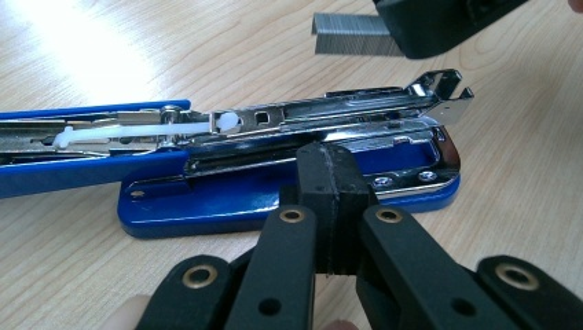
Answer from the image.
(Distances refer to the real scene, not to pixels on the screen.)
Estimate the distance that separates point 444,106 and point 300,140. Approx. 2.1 in
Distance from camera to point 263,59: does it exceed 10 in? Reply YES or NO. NO
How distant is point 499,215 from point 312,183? Approx. 3.8 in
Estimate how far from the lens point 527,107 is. Approx. 6.2 in
